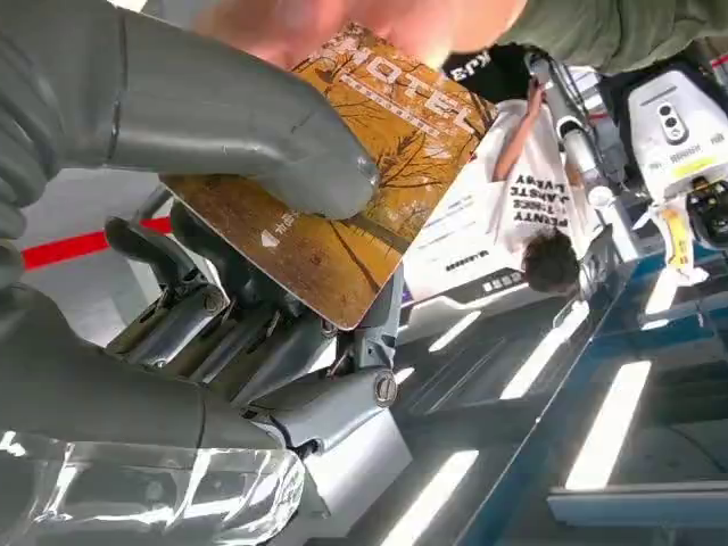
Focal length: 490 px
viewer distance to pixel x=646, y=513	2136 millimetres
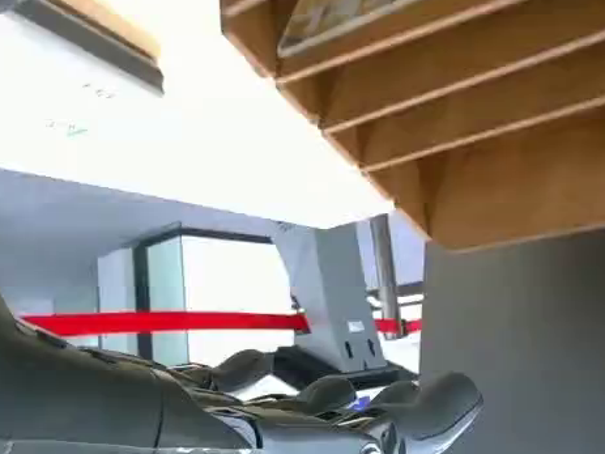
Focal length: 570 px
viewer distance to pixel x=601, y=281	247 millimetres
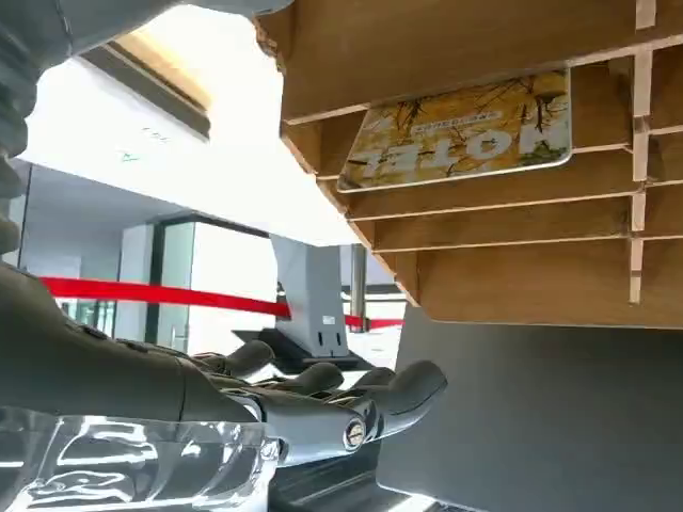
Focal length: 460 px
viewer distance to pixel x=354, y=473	5219 millimetres
